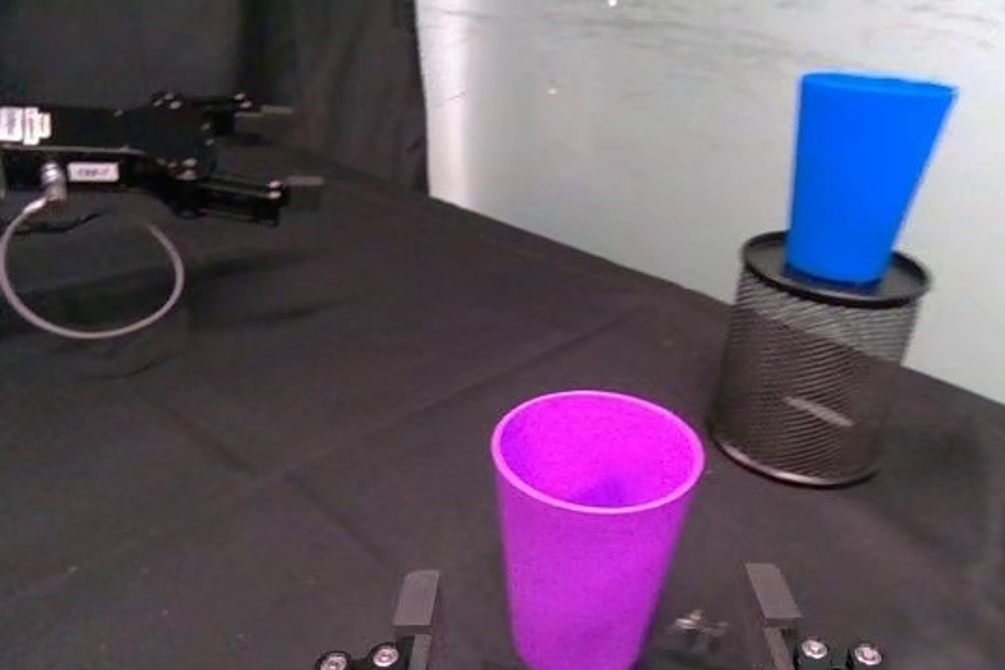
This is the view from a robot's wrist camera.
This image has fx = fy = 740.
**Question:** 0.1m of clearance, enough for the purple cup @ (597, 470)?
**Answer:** yes

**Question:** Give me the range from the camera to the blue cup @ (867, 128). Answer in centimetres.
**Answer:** 29.0cm

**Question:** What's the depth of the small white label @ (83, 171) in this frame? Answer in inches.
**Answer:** 14.6in

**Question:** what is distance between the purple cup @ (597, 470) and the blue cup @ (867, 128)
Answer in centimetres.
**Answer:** 17.2cm

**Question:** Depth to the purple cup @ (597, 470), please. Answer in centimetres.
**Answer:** 26.3cm

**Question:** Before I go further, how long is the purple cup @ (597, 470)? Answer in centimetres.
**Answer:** 9.5cm

